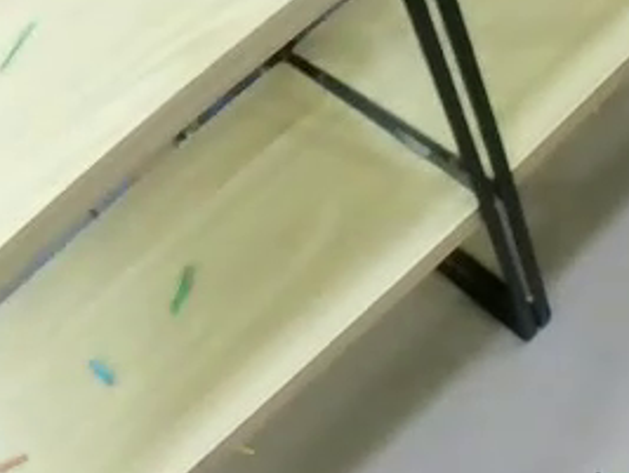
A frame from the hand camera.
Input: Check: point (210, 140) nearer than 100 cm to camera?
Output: Yep.
